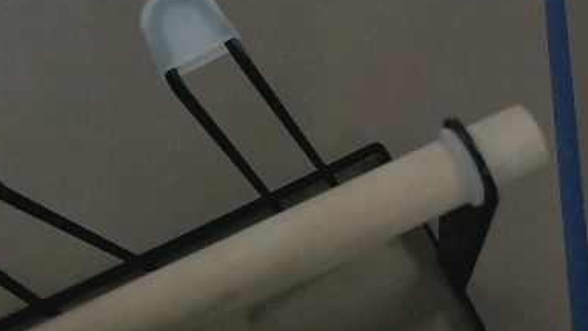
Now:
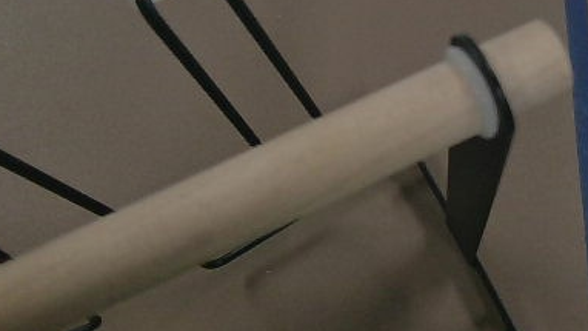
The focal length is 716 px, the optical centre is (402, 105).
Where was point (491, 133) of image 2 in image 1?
[479, 202]
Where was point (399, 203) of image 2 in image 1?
[392, 241]
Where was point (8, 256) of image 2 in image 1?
[22, 289]
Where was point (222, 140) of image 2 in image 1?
[226, 179]
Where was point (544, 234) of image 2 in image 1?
[528, 270]
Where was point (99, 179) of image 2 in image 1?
[109, 216]
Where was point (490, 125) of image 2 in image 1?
[477, 196]
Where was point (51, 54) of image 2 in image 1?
[63, 96]
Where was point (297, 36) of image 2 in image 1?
[297, 80]
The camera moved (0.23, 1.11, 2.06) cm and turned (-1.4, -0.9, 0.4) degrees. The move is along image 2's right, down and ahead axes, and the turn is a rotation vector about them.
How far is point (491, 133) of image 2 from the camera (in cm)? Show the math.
Same point in image 1: (479, 202)
Lens distortion: small
With the camera's turn undone = (479, 202) rotated by (1.4, 0.9, -0.4) degrees = (491, 184)
Shift in y = 184 - 133 = 51 px
Pixels from centre = 184 - 105 = 79 px
Depth = (focal length * move down - pixels from centre * move ahead) / shift = (716 * 1.11 - 79 * 2.06) / 51 = (794.76 - 162.74) / 51 = 632.02 / 51 = 12.4 cm
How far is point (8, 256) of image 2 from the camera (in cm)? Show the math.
Same point in image 1: (22, 289)
Lens distortion: small
With the camera's turn undone = (22, 289) rotated by (1.4, 0.9, -0.4) degrees = (40, 272)
Shift in x = 40 - 8 = 32 px
Pixels from centre = 40 - 402 = -362 px
Depth = (focal length * move right - pixels from centre * move ahead) / shift = (716 * 0.23 - (-362) * 2.06) / 32 = (164.68 - (-745.72)) / 32 = 910.4 / 32 = 28.4 cm
